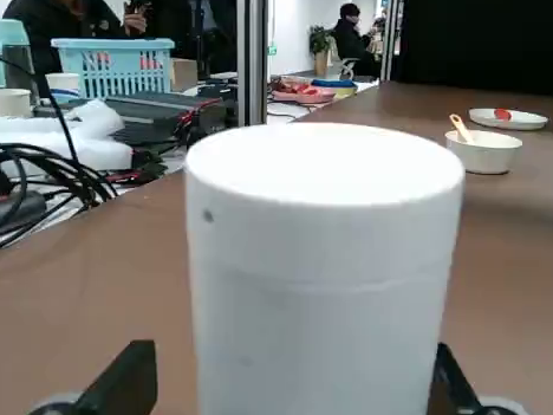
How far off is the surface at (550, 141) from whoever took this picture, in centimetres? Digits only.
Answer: 90.2
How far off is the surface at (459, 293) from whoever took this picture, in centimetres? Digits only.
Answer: 37.0
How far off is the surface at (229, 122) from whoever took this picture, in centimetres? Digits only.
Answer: 93.6
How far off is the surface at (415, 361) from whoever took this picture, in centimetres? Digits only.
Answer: 10.3
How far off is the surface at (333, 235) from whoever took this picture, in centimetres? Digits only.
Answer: 8.2
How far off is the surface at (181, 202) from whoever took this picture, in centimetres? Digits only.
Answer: 56.0
